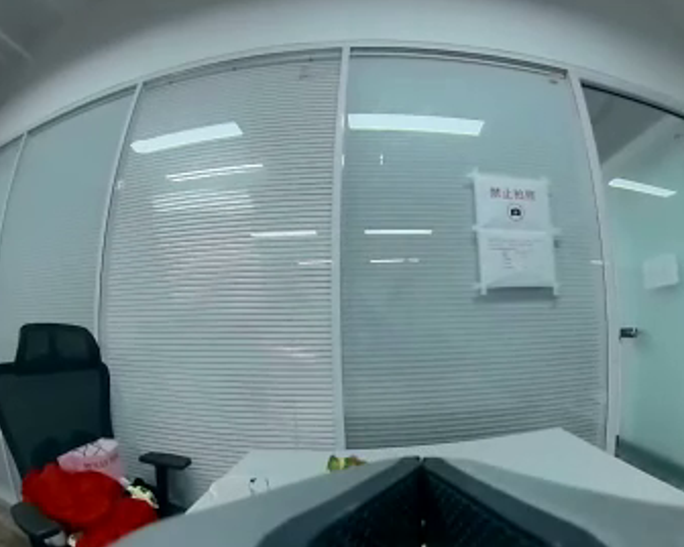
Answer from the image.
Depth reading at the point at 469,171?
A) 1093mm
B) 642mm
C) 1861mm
A)

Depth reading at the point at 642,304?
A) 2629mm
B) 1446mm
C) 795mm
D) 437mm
B)

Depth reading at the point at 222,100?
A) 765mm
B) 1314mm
B)

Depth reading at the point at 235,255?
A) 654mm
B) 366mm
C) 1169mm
C)

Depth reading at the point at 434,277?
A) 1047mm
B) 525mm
A)

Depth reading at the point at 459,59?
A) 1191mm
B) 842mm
A)

